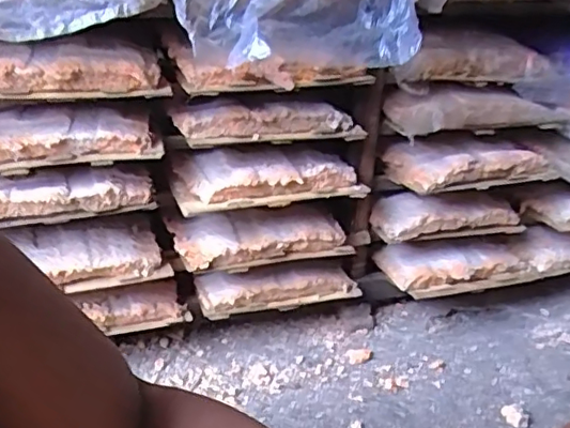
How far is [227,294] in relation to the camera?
863mm

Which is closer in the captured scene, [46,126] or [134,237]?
[46,126]

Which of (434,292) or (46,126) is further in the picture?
(434,292)

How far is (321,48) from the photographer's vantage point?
68.5 cm

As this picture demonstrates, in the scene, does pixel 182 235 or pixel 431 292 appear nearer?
pixel 182 235

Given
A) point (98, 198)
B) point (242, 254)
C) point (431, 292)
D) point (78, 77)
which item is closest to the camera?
point (78, 77)

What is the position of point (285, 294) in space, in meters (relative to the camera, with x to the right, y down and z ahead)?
(0.000, 0.115, 0.890)

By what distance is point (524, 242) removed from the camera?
1012 millimetres

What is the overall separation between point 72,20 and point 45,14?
0.084 ft

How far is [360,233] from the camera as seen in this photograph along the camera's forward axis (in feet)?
3.10

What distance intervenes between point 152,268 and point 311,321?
0.30 meters

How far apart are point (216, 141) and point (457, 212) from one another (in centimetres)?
37.6

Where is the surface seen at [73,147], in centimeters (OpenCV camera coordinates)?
(-23.9, -7.6, 69.8)

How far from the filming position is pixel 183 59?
2.392 ft

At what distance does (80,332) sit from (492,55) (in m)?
0.70

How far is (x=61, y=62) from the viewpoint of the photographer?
25.96 inches

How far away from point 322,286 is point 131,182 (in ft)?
1.05

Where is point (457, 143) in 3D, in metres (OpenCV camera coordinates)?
(0.246, -0.100, 0.889)

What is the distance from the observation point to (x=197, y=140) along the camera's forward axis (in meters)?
0.76

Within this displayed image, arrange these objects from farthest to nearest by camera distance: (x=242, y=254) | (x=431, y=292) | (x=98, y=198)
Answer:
(x=431, y=292) → (x=242, y=254) → (x=98, y=198)

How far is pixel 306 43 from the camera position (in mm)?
682

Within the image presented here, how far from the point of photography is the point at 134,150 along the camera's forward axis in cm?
72.0

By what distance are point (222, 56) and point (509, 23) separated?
44.0 cm
